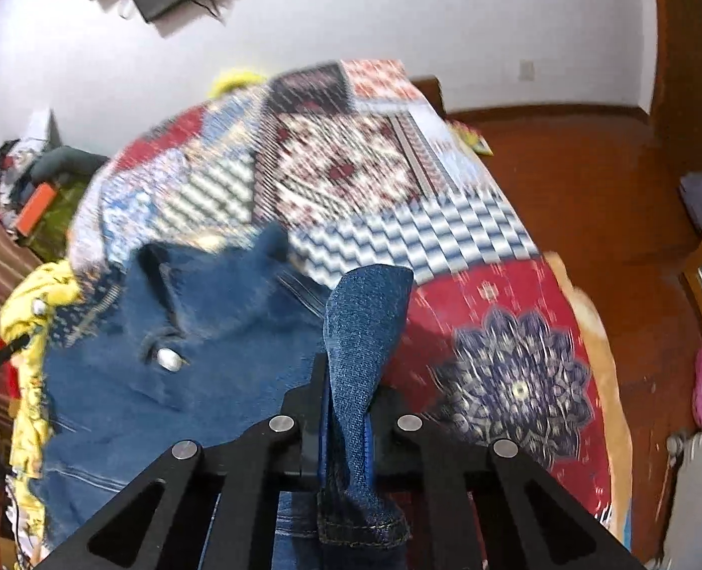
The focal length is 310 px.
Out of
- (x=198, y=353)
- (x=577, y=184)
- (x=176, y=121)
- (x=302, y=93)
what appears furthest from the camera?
(x=577, y=184)

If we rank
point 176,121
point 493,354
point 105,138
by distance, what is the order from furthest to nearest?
point 105,138 → point 176,121 → point 493,354

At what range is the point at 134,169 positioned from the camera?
1.599 ft

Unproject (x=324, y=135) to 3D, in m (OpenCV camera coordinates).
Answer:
(-0.036, -0.217, 0.414)

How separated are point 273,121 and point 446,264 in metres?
0.345

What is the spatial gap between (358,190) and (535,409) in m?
0.286

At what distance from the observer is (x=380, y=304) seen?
12.3 cm

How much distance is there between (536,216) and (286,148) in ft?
2.800

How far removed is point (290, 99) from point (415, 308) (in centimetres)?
41.6

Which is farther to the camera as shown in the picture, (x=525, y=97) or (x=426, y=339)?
(x=525, y=97)

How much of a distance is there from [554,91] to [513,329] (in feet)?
5.189

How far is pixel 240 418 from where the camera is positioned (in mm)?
192

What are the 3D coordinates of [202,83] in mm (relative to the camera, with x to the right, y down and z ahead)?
(-620, -863, 1007)

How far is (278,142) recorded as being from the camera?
40.1 centimetres

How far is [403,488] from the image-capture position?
0.063m

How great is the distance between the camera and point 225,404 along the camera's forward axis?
0.203 metres

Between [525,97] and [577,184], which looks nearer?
[577,184]

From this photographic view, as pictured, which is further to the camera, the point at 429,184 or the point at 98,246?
the point at 98,246

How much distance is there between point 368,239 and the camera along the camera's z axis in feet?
0.962

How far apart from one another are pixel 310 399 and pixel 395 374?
0.104m

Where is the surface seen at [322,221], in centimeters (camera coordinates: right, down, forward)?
(-3.0, -6.7, 32.5)

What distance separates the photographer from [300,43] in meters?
0.930

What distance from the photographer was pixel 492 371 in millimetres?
175
